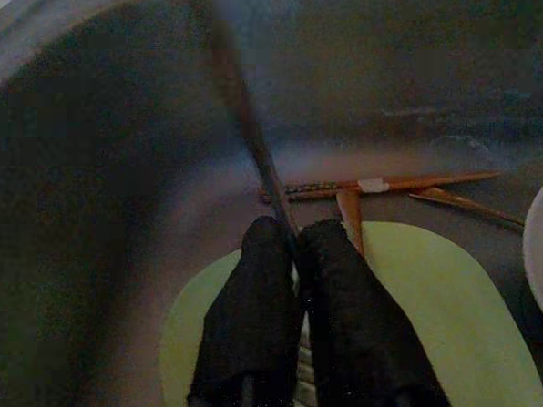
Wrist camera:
At what distance from the camera does the spot at (435, 176) appear in mm? Return JSON. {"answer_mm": 328}
At what distance from the camera does the spot at (34, 5) appear in mm? Return JSON. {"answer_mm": 229}
At what distance from the camera does the spot at (187, 198) appear in mm? Return JSON. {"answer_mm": 306}
At what distance from the camera does the spot at (264, 326) appear in mm? Return JSON. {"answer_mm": 61}
At what distance from the camera does the spot at (374, 289) appear in mm? Return JSON. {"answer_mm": 67}
At what distance from the camera does the spot at (363, 274) appear in mm? Return JSON. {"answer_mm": 70}
how far is it the spot at (34, 5) to the spot at (435, 176)
Measure in mm. Return JSON. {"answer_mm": 327}
